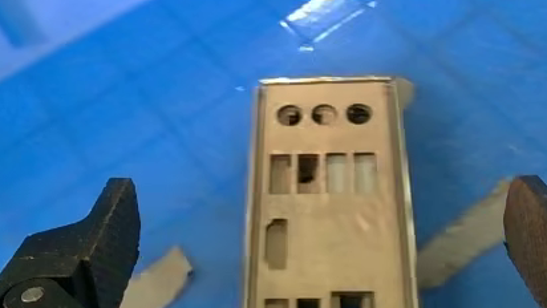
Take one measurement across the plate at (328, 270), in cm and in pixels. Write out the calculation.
Real size ≈ 4.5 cm
Opposite edges: (246, 258), (415, 251)
Apparent size = √((415 - 246)² + (258 - 251)²) = 169 px
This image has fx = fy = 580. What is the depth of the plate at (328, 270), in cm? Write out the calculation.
Depth = focal length · real size / apparent size = 580 · 4.5 / 169 = 15.4 cm
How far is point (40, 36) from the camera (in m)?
0.218
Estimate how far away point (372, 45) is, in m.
0.212
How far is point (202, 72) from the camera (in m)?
0.212
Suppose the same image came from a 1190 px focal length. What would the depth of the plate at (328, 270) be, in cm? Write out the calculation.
Depth = focal length · real size / apparent size = 1190 · 4.5 / 169 = 31.7 cm
